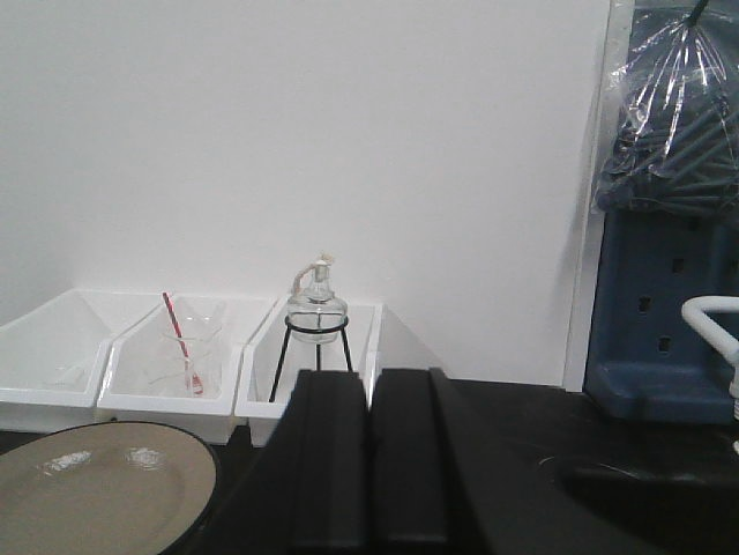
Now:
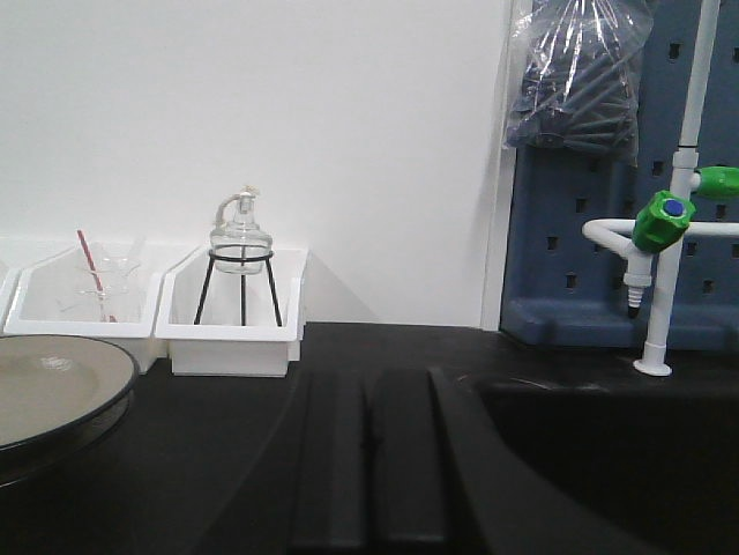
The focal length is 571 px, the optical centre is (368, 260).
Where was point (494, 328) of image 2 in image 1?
[578, 389]
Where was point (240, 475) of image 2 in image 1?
out of view
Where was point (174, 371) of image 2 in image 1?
[254, 443]
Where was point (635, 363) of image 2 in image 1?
[735, 444]
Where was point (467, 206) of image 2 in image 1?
[550, 262]
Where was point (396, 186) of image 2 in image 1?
[474, 242]
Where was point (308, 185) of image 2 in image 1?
[384, 241]
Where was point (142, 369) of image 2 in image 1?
[223, 441]
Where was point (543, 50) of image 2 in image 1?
[639, 107]
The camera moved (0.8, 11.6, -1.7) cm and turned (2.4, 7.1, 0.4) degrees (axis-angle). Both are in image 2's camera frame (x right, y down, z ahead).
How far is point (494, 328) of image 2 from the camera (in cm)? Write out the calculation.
Match in image 1: (578, 389)
Lens distortion: small
Without the rotation = (578, 389) rotated by (-2.4, -7.1, -0.4) degrees = (503, 408)
Shift in y = 408 - 328 = 80 px
Pixels from centre = 408 - 260 = 148 px
Depth = (focal length * move down - pixels from centre * move ahead) / shift = (571 * 11.6 - 148 * (-1.7)) / 80 = (6623.6 - (-251.6)) / 80 = 6875.2 / 80 = 85.9 cm
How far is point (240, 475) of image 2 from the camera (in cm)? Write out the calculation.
Match in image 1: out of view, so can't triangulate
Depth by eye: about 47.5 cm
